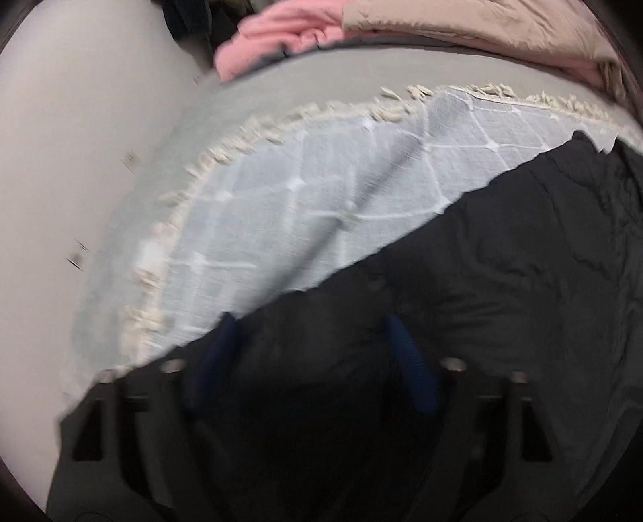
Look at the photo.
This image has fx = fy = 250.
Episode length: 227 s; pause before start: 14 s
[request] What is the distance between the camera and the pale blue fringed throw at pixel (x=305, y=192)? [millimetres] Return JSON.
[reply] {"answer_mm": 173}
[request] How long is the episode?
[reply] The episode is 227 s long.
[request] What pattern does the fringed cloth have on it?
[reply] It has a grid of pale lines crossing over a light grey-blue background.
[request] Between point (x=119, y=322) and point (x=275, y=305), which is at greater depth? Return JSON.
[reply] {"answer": "point (x=119, y=322)"}
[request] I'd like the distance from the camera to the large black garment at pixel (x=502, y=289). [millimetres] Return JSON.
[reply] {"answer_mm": 101}
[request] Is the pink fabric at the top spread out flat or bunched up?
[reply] Bunched up in loose folds
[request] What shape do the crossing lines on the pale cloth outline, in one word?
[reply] Squares
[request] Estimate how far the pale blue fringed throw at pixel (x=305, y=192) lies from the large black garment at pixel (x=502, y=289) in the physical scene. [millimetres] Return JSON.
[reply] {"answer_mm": 142}
